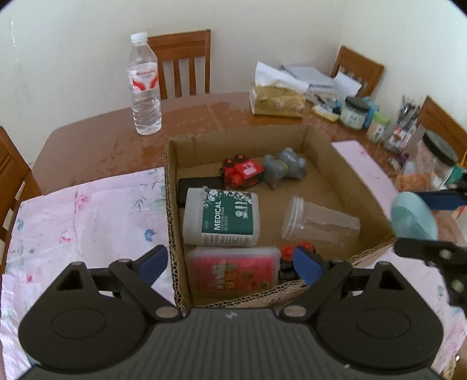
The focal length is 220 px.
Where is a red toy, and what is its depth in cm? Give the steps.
Location: (242, 173)
Opposite edges: (223, 179), (258, 163)
Apparent size = √((258 − 223)² + (179 − 163)²) = 38 px
True size ≈ 5.7 cm
Depth = focal length × true size ÷ apparent size = 220 × 5.7 ÷ 38 = 33.0 cm
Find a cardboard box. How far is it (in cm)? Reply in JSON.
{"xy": [331, 185], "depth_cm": 32.5}
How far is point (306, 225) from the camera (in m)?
0.233
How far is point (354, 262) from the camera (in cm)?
18.3
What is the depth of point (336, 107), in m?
0.544
